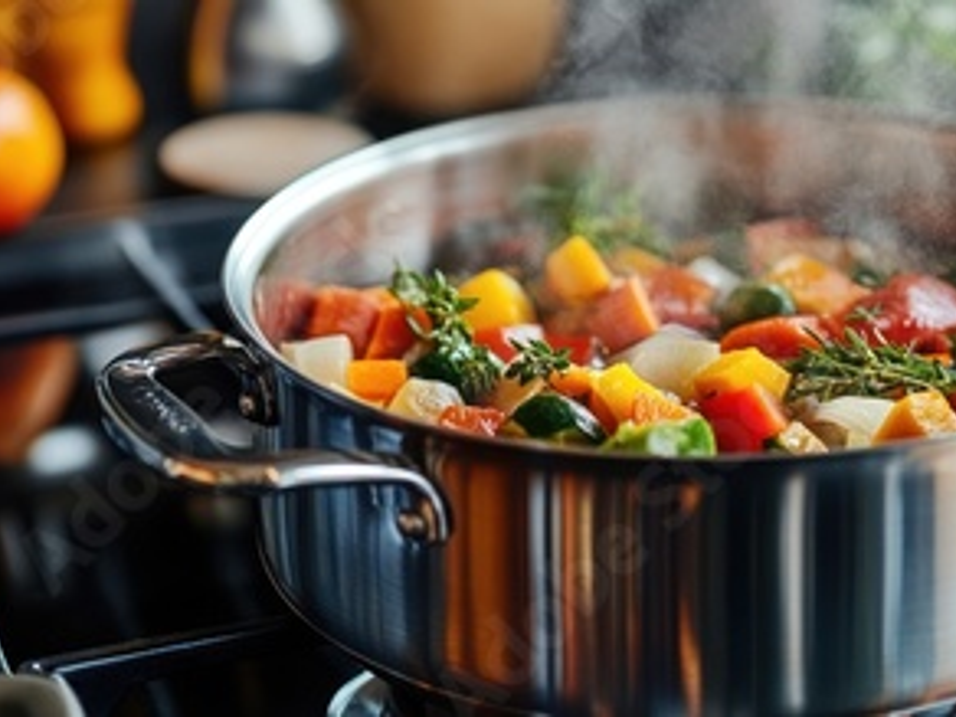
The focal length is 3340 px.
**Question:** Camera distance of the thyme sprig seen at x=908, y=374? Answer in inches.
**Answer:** 33.4 inches

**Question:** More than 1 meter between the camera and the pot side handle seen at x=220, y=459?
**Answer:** No

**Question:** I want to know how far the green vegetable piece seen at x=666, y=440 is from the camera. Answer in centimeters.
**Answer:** 77.5 centimeters

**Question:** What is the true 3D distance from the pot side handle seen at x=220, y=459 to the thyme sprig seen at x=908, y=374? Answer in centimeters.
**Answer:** 19.2 centimeters

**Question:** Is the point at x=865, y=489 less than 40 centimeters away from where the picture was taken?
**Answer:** No

